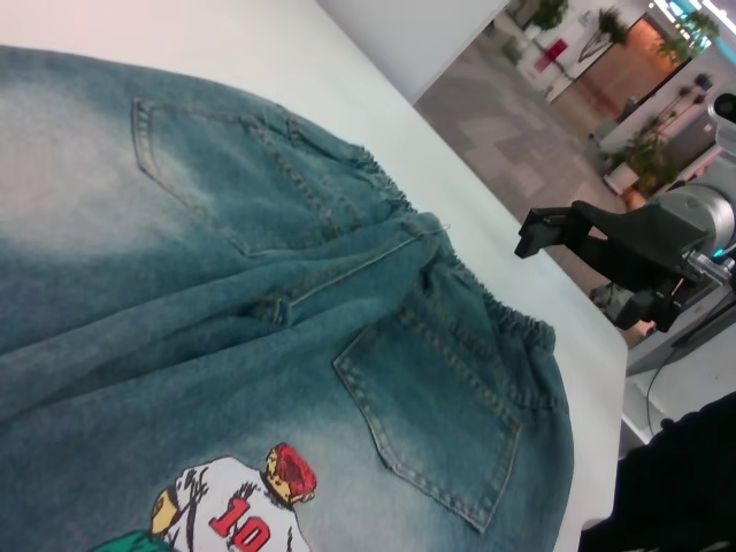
What's the depth of the point at (254, 146) in this frame? Answer: 18.3 inches
What's the depth of the point at (391, 393) in this frame? Answer: 14.9 inches
What's the depth of the point at (643, 25) in this frame? Answer: 255.1 inches
What's the depth of the point at (588, 413) in this frame? Answer: 22.8 inches
What's the depth of the point at (713, 313) in this frame? Answer: 80.1 inches
What's the depth of the point at (62, 397) in this frame? Answer: 8.7 inches
Give the depth of the point at (298, 280) relative to the camera. Answer: 13.8 inches
Next, the distance between the point at (254, 146) and the point at (713, 313). Answer: 75.4 inches
